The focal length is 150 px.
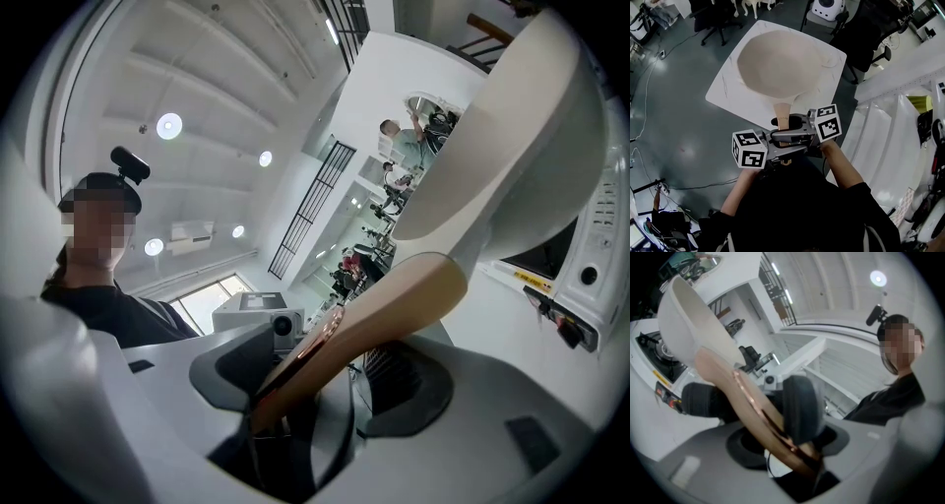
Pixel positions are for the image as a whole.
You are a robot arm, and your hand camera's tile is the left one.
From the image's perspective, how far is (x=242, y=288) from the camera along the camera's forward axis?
552.5cm

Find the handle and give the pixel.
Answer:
(394, 302)

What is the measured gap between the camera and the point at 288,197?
5.54 meters

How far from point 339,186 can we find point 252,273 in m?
4.92

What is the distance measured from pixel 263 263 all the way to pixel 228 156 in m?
4.65

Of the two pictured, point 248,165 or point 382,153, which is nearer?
point 382,153

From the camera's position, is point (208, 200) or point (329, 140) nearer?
point (208, 200)

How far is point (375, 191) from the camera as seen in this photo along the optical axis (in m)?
4.46

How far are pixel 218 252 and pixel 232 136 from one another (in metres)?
4.22

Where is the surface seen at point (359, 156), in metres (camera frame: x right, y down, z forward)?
(1.410, -3.101, 4.221)

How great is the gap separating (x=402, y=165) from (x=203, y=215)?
5.98 m

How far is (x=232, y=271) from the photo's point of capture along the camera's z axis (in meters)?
5.58

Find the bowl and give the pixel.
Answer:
[511,129]

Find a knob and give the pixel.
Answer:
(588,278)

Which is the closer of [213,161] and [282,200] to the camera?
[213,161]

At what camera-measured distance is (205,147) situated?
309.2 centimetres

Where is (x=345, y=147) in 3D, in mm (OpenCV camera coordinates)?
(989, -3584, 4427)

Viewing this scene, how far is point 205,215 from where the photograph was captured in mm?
4256

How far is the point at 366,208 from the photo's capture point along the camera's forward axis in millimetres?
6917

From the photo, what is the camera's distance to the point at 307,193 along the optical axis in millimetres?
5270
